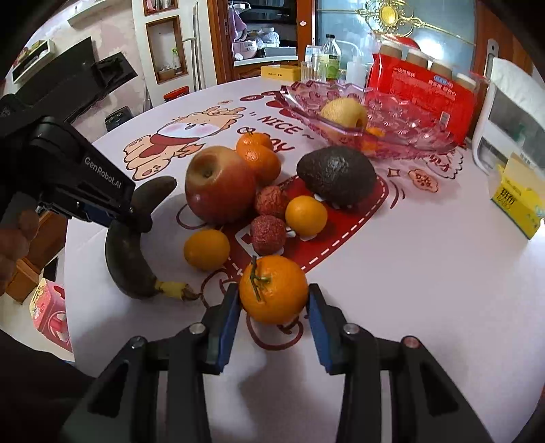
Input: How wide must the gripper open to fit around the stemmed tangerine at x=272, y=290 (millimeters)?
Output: 39
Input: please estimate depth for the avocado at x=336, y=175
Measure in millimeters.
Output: 166
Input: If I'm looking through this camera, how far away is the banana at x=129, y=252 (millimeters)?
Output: 139
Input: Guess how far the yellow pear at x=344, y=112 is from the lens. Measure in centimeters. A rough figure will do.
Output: 22
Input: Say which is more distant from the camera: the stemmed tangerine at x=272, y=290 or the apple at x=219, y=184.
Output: apple
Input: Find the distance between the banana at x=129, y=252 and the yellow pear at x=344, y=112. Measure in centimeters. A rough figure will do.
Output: 28
